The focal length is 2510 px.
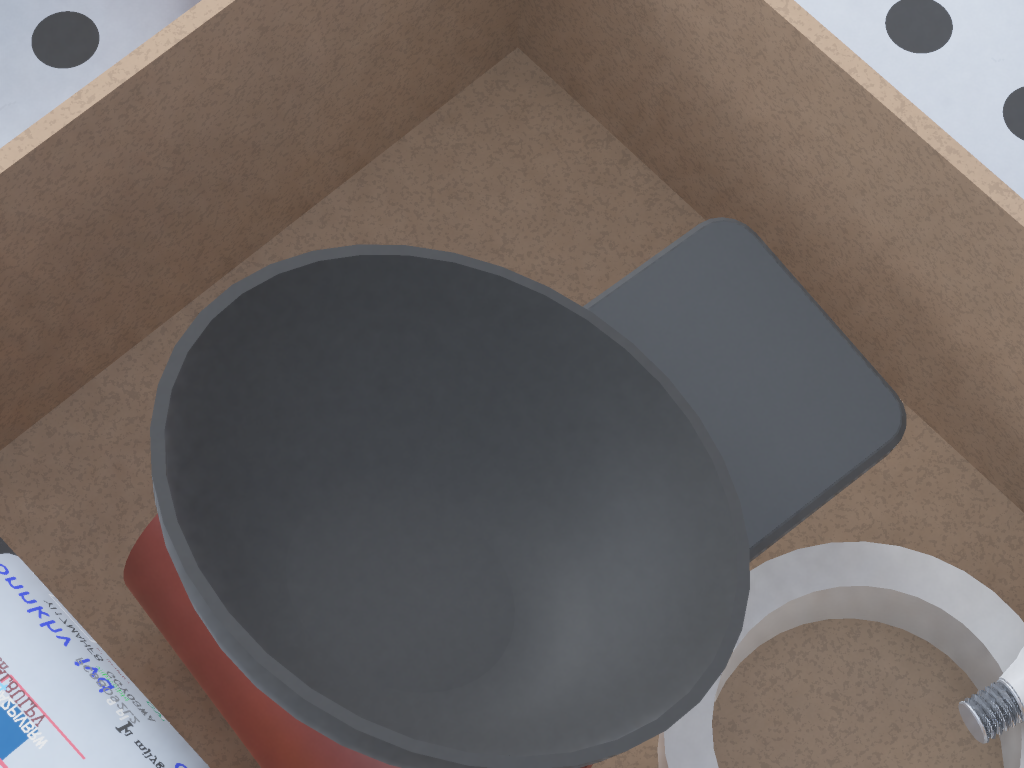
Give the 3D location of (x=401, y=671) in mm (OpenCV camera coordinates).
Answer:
(-24, 62, 542)

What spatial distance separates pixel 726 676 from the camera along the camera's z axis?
0.641 m

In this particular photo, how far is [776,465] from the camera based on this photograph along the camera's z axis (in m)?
0.595

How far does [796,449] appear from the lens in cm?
59.7

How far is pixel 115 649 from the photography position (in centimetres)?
64.9

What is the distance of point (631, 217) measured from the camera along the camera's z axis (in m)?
0.705

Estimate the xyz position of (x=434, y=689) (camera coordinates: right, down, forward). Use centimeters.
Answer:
(-1.7, 6.6, 54.2)

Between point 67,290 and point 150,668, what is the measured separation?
3.92 inches

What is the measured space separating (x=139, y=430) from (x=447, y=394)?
0.128 metres

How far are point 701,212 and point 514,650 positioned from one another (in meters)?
0.189

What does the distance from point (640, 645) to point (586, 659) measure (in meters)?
0.013

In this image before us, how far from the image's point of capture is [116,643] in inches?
25.59

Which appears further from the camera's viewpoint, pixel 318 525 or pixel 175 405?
pixel 318 525

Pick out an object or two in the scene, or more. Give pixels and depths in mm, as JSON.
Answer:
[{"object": "bowl", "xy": [446, 511], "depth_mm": 574}]

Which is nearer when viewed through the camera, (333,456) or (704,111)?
(333,456)

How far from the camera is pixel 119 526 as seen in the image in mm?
664

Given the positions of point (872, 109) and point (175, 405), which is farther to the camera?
point (872, 109)

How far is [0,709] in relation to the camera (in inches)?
19.97
